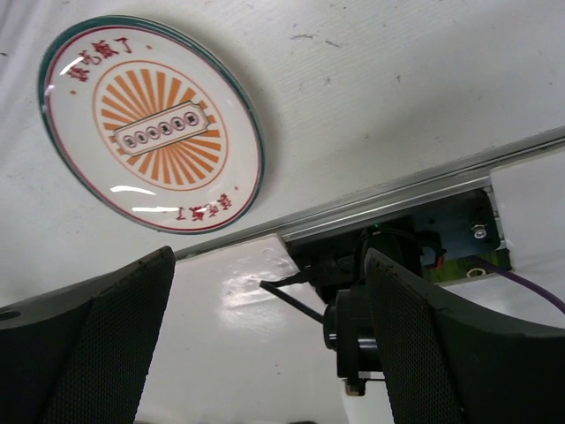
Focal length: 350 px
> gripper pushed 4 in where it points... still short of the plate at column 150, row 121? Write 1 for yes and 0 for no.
1
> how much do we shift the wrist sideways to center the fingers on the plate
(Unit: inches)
left by 4.4 in
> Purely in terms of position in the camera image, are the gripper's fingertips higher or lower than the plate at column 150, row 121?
lower
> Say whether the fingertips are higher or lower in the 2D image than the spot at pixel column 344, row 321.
higher
